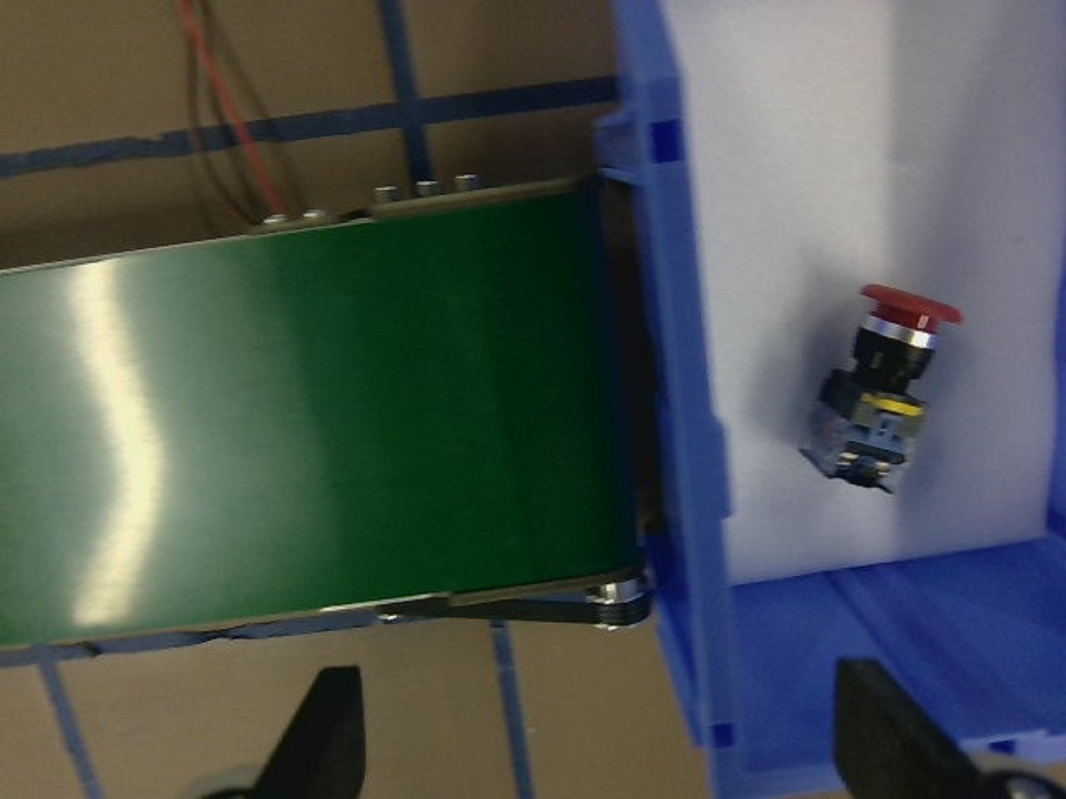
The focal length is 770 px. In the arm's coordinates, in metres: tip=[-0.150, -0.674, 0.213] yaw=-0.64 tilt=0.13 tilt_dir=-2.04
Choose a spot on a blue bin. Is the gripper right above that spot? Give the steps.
Blue bin: at (968, 625)
Where the gripper would land: (559, 464)
Error right in the picture ≈ 0.169 m
Error up in the picture ≈ -0.076 m
Picture right, in the arm's axes = (cos(yaw), sin(yaw)) = (cos(-0.64), sin(-0.64)) = (0.802, -0.597)
Picture up, in the arm's axes = (-sin(yaw), cos(yaw)) = (0.597, 0.802)
Move = error right × picture right + error up × picture up = 0.169 × (0.802, -0.597) + (-0.076) × (0.597, 0.802) = (0.090, -0.162) m
New position = tip + move = (-0.150, -0.674) + (0.090, -0.162) = (-0.060, -0.836) m
Distance to move = √(0.090² + (-0.162)²) = 0.185 m
Lined up (within 0.02 m)? 0.185 ≥ 0.02, so no
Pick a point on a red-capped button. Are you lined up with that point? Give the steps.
Red-capped button: at (916, 312)
Where the gripper would land: (559, 464)
Error right in the picture ≈ 0.138 m
Error up in the picture ≈ 0.054 m
Picture right, in the arm's axes = (cos(yaw), sin(yaw)) = (cos(-0.64), sin(-0.64)) = (0.802, -0.597)
Picture up, in the arm's axes = (-sin(yaw), cos(yaw)) = (0.597, 0.802)
Move = error right × picture right + error up × picture up = 0.138 × (0.802, -0.597) + 0.054 × (0.597, 0.802) = (0.143, -0.039) m
New position = tip + move = (-0.150, -0.674) + (0.143, -0.039) = (-0.007, -0.713) m
Distance to move = √(0.143² + (-0.039)²) = 0.148 m
Lined up (within 0.02 m)? 0.148 ≥ 0.02, so no
